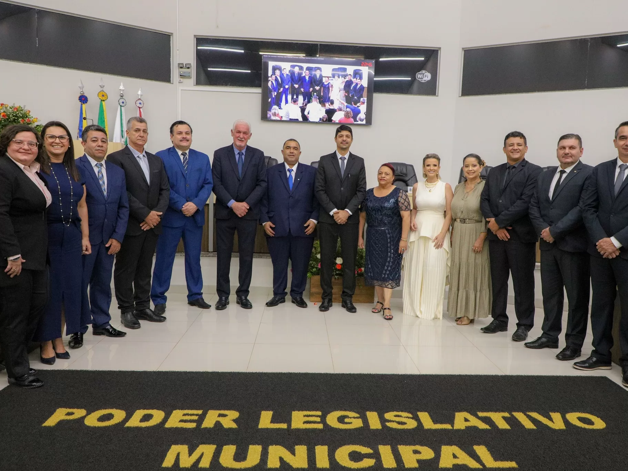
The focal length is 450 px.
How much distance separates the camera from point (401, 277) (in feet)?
16.7

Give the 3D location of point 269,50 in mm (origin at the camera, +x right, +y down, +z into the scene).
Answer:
(-654, -2707, 6611)

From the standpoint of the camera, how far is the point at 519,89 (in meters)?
6.42

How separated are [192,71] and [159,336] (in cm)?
437

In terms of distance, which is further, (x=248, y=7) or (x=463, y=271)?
(x=248, y=7)

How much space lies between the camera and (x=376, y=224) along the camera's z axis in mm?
4348

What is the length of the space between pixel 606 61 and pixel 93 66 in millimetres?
7033

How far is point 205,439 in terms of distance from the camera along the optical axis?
2.02m

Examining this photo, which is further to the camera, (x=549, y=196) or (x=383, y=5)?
(x=383, y=5)

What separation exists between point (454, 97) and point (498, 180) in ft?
11.2

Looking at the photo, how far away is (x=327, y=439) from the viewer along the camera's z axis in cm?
204

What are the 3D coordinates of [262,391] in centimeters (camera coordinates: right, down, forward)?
(-29, 88, 254)

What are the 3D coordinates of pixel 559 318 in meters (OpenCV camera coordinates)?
(1.93, 0.65, 3.51)

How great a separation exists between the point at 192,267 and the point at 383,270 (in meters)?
1.88

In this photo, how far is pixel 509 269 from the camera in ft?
12.8

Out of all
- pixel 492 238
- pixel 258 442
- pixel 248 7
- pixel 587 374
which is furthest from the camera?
pixel 248 7

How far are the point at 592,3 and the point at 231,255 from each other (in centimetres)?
579

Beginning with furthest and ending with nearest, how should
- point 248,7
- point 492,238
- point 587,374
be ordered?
point 248,7 → point 492,238 → point 587,374

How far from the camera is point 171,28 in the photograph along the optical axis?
21.3 ft

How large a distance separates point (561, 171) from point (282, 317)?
8.65 feet

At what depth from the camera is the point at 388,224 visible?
4.33 meters

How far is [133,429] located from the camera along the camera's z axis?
2093 millimetres

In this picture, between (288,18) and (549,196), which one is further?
(288,18)
